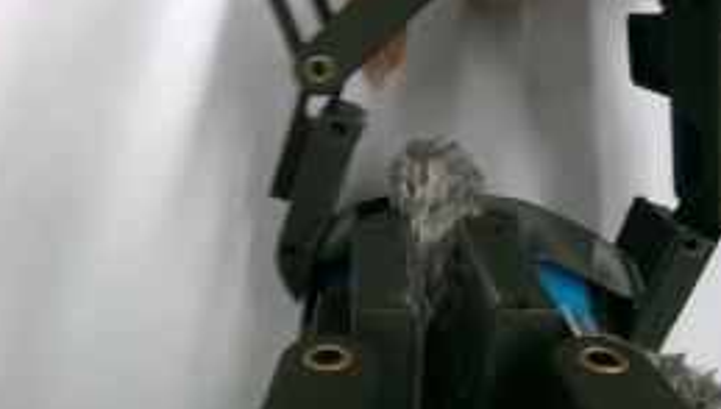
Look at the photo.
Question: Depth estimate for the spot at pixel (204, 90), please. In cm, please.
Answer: 16.2 centimeters.

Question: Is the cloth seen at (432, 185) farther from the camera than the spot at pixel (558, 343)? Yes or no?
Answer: Yes.

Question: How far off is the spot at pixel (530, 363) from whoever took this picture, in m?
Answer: 0.072 meters.

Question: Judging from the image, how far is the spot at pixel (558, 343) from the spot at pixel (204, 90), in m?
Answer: 0.122 meters.

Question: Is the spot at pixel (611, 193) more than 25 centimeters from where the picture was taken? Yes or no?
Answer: No.

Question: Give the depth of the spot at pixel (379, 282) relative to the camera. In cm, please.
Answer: 7.7 centimeters.

